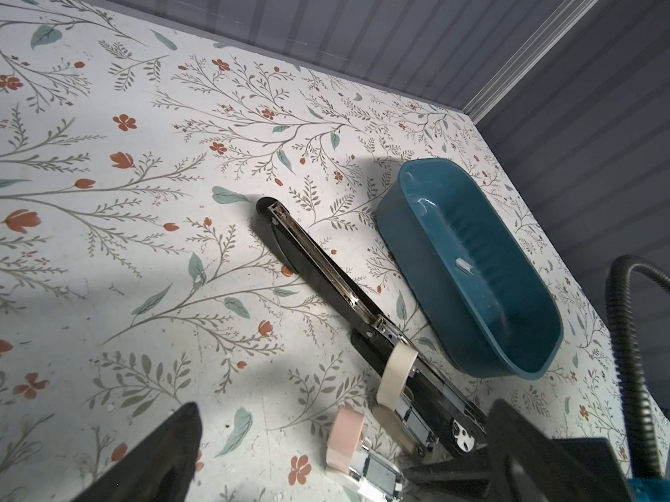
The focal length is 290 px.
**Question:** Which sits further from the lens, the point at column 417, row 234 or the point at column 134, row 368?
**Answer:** the point at column 417, row 234

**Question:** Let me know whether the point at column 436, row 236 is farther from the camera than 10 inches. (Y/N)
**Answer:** Y

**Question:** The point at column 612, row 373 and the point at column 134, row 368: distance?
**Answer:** approx. 26.6 inches

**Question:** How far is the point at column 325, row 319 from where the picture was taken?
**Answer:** approx. 10.3 inches

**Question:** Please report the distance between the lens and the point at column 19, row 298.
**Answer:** approx. 6.7 inches

